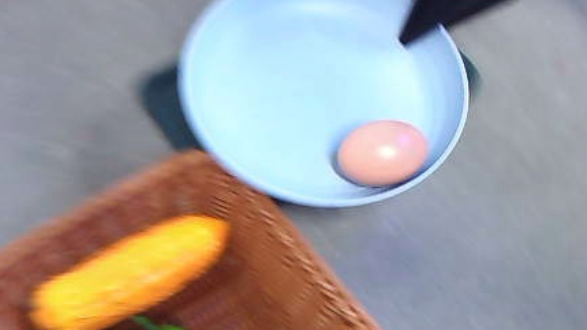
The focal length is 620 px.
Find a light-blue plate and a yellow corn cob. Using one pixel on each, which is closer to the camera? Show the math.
Light-blue plate: at (295, 59), depth: about 53.7 cm
Yellow corn cob: at (127, 277), depth: about 40.3 cm
Compare the depths: 40.3 < 53.7
Closer to the camera: yellow corn cob
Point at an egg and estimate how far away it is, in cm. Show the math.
Location: (382, 153)
Edges: (337, 153), (427, 153)
Apparent size = 427 - 337 = 90 px
Physical size: about 6.8 cm
Depth = focal length * physical size / apparent size = 620 * 6.8 / 90 = 46.8 cm
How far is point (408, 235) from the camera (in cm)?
49.3
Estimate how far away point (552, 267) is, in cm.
48.7
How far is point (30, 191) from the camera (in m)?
0.50
